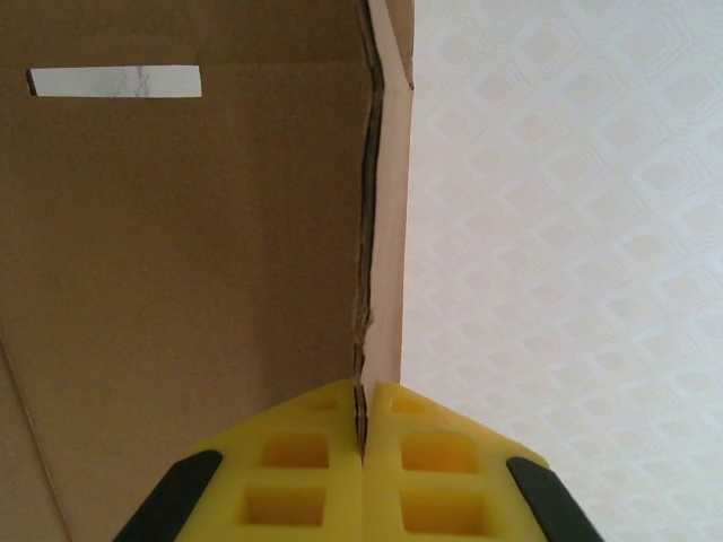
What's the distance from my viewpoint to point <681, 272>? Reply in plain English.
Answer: It's about 37.8 cm away.
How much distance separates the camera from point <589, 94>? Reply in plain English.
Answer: Around 35.2 cm.
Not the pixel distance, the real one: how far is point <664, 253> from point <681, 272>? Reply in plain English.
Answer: About 2.3 cm, straight-line.
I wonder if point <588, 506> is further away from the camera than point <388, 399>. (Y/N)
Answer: Y
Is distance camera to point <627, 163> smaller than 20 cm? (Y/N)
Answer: N
